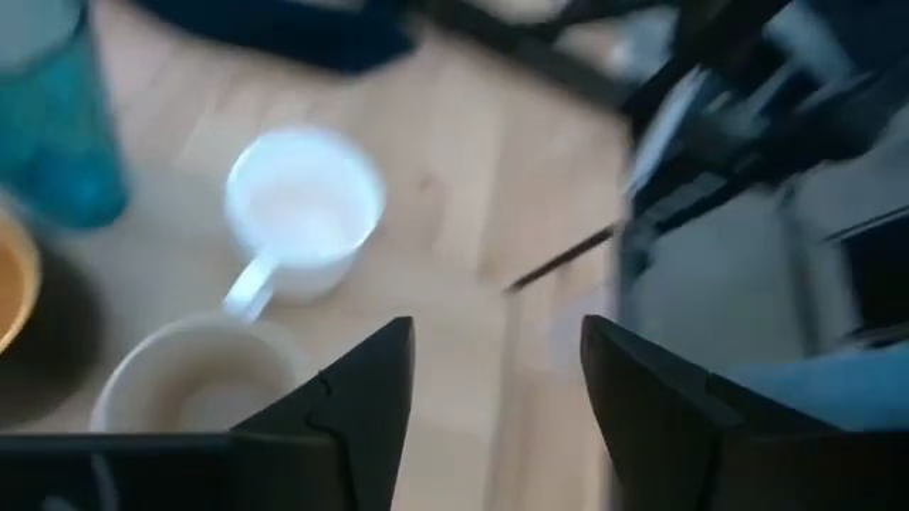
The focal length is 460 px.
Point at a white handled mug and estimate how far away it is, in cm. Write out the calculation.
Location: (304, 193)
Edge pixels: (229, 223), (375, 225)
Size in the image = sqrt((375 - 229)^2 + (225 - 223)^2) = 146 px
Real size ≈ 8.0 cm
Depth = focal length * real size / size in the image = 460 * 8.0 / 146 = 25.2 cm
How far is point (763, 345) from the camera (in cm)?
187.4
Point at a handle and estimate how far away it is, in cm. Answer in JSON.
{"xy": [250, 293], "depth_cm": 24.7}
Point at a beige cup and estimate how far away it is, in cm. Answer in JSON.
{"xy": [216, 366], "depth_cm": 24.7}
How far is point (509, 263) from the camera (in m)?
0.48
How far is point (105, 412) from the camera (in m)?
0.18
